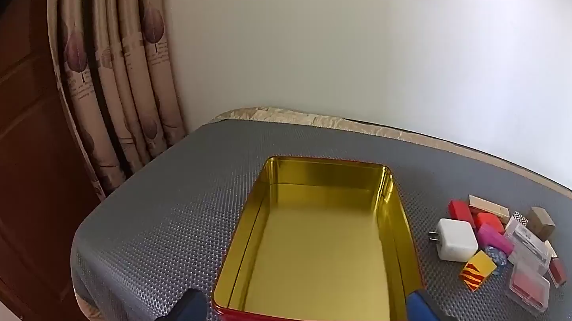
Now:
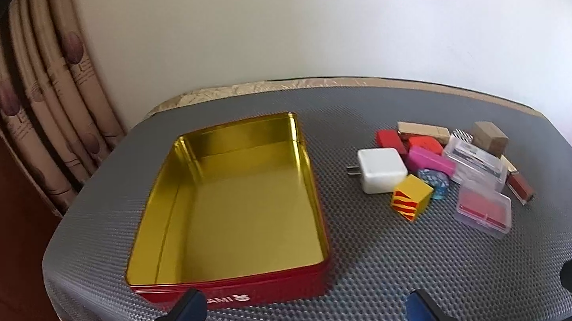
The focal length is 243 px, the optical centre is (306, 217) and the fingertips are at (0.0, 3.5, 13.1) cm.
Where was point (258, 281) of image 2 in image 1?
out of view
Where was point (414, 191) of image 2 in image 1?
[483, 267]
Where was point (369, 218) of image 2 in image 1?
[441, 282]
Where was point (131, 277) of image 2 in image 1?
[216, 298]
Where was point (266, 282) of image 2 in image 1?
out of view
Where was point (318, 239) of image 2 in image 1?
[390, 294]
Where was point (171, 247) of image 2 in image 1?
[246, 269]
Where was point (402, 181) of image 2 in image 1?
[473, 255]
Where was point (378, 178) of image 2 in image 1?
[455, 249]
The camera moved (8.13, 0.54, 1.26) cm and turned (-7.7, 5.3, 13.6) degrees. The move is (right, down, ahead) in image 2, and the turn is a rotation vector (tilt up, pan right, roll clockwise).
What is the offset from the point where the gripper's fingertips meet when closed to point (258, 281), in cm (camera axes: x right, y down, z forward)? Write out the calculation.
In image 1: out of view, so can't triangulate
Depth: about 17.2 cm
Right of the camera: about -3.6 cm
Down from the camera: about 4.7 cm
From the fingertips = (right, down, depth) - fingertips = (-3.6, 4.7, 17.2) - (0.0, 3.5, 13.1) = (-3.6, 1.2, 4.1) cm
Between the fingers? no
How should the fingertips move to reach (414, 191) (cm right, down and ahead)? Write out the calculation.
In image 1: (483, 267)
Lens distortion: too large to triangulate
Depth: about 24.6 cm
Right of the camera: about 11.7 cm
Down from the camera: about -2.8 cm
From the fingertips = (right, down, depth) - fingertips = (11.7, -2.8, 24.6) - (0.0, 3.5, 13.1) = (11.7, -6.3, 11.5) cm
Between the fingers? no
